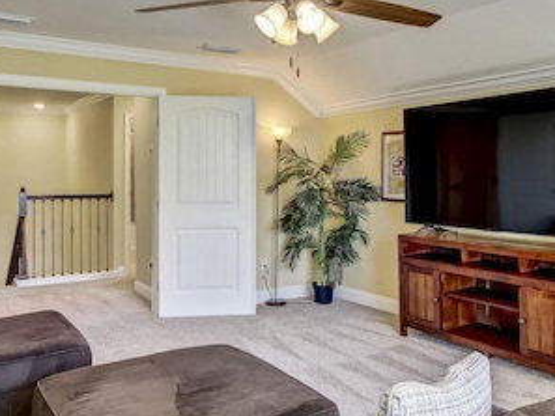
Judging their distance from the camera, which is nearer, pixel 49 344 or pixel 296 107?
pixel 49 344

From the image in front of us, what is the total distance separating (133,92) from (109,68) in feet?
1.00

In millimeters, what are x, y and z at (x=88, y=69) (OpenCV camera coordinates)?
(-1692, -1252, 4856)

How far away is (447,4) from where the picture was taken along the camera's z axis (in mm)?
3594

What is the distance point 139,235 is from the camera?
6.18 metres

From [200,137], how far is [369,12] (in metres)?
2.80

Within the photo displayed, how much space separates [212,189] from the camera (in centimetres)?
529

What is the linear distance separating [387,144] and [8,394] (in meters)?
3.85

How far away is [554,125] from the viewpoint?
12.0 feet

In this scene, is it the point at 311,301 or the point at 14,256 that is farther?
the point at 14,256

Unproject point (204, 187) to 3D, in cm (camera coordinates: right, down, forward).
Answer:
(-70, -21, 527)

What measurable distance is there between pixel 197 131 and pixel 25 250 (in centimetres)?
331

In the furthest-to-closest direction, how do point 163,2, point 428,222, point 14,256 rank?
1. point 14,256
2. point 428,222
3. point 163,2

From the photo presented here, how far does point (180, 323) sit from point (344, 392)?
6.67ft

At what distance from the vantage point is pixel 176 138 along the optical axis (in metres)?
5.16

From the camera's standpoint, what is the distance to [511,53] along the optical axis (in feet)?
12.8

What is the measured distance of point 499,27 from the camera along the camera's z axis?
3.73m

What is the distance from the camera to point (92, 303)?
568cm

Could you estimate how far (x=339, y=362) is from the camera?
3918 mm

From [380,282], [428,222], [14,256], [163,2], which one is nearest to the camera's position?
[163,2]

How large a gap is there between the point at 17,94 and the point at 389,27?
5.32m

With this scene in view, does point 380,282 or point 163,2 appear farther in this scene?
point 380,282

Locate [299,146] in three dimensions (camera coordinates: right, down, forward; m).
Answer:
(0.25, -0.70, 6.00)
